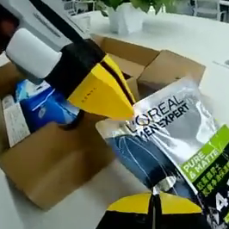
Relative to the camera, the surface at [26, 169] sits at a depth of 6in.
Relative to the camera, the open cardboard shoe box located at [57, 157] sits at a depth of 6in.
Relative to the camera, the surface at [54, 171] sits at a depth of 6in.
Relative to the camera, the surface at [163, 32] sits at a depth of 25in.
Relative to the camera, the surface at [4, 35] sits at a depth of 4in.
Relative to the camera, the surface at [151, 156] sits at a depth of 5in.
